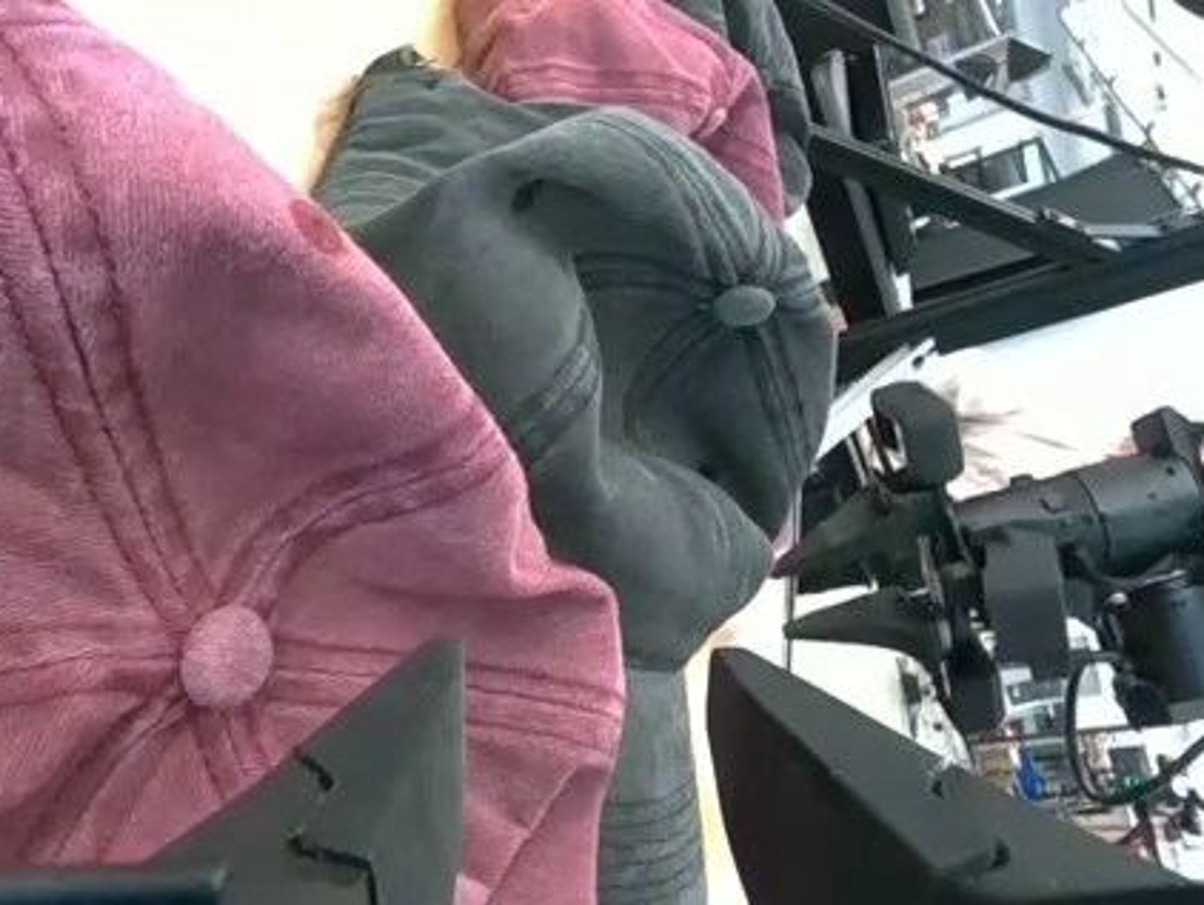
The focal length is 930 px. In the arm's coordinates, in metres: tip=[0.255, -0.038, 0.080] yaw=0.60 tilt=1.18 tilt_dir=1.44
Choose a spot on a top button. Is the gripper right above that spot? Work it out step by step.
Top button: pixel (226, 658)
Spot straight below the gripper: (224, 737)
Gap right in the picture: about -0.006 m
Gap up in the picture: about 0.010 m
Picture right, in the arm's axes = (cos(yaw), sin(yaw)) = (cos(0.60), sin(0.60)) = (0.825, 0.565)
Picture up, in the arm's axes = (-sin(yaw), cos(yaw)) = (-0.565, 0.825)
Move = gap right * picture right + gap up * picture up = -0.006 * (0.825, 0.565) + 0.010 * (-0.565, 0.825) = (-0.011, 0.005) m
Goal = tip + move = (0.255, -0.038) + (-0.011, 0.005) = (0.244, -0.033) m
Length of the move = sqrt((-0.011)^2 + 0.005^2) = 0.012 m
Lined up (within 0.02 m)? 0.012 < 0.02, so yes
